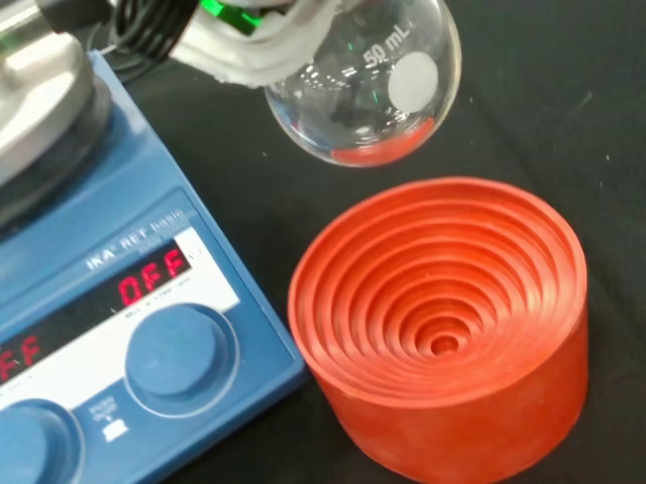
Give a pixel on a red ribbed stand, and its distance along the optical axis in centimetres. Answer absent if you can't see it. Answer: 444,334, 23 centimeters
